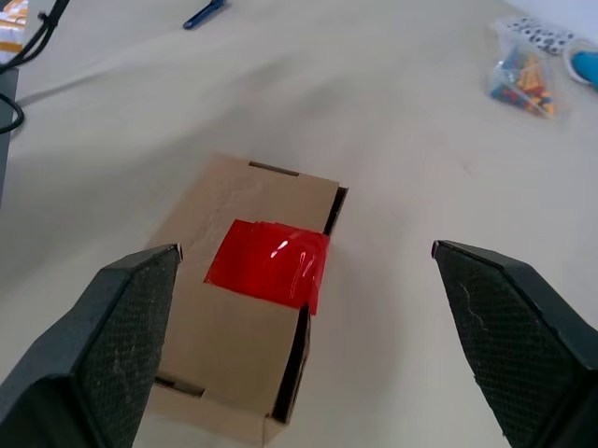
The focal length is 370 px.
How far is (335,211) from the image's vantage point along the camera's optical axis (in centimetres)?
22.6

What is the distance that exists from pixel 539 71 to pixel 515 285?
1.767 ft

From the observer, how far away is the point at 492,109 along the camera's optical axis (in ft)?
1.42

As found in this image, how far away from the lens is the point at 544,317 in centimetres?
6.2

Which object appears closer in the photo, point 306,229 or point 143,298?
point 143,298

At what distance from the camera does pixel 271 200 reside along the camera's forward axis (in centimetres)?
22.9

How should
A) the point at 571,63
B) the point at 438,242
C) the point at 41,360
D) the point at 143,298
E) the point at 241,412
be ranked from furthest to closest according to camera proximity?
the point at 571,63, the point at 241,412, the point at 438,242, the point at 143,298, the point at 41,360

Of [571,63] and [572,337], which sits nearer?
[572,337]

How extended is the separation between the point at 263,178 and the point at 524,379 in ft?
0.64

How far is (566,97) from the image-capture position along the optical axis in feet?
1.51

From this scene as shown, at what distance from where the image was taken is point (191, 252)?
19.8 centimetres

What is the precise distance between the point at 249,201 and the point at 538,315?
0.18 meters

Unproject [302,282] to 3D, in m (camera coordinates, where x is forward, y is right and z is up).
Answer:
(0.188, 0.005, -0.031)

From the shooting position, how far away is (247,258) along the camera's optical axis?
19.5 cm

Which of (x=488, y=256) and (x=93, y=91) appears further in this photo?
(x=93, y=91)

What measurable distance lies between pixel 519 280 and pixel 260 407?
0.11 m

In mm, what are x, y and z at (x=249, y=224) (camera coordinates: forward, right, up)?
(212, -25, -1)

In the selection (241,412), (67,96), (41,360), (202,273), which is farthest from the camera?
(67,96)

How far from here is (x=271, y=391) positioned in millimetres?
151

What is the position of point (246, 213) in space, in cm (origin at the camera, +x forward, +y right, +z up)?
(22.0, -2.7, 0.5)

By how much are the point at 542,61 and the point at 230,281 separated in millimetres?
562

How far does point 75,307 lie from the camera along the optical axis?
65 mm

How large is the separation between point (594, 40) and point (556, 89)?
188 mm
